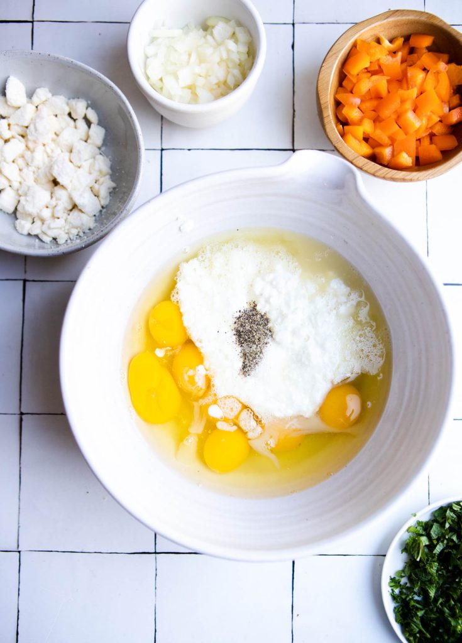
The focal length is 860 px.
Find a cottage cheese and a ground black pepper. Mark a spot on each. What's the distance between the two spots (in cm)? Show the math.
Cottage cheese: pixel (297, 326), depth ≈ 62.5 cm
Ground black pepper: pixel (251, 336), depth ≈ 63.0 cm
Difference in the image plane ≈ 3.4 cm
Depth difference = 63.0 - 62.5 = 0.5 cm
Distance = sqrt(difference in the image plane^2 + depth difference^2) = sqrt(3.4^2 + 0.5^2) = 3.4 cm
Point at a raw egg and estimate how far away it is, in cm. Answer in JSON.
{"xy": [153, 390], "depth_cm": 63.3}
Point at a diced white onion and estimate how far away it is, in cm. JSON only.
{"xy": [198, 59], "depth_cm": 63.6}
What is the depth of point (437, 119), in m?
0.632
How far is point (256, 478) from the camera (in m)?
0.636
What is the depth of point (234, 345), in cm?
63.4
